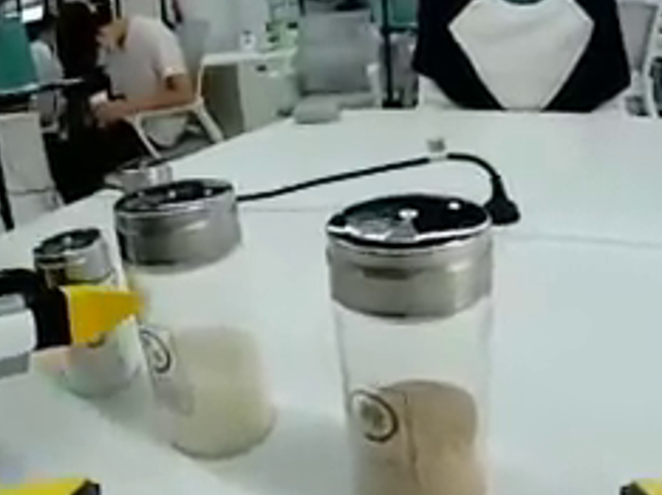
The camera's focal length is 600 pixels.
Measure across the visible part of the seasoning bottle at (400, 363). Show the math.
True size ≈ 4.8 cm
Endpoints: (343, 363), (488, 363)
Apparent size = 488 - 343 = 145 px
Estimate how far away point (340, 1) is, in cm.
531.7
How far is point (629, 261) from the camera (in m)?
0.420
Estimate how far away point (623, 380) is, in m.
0.285
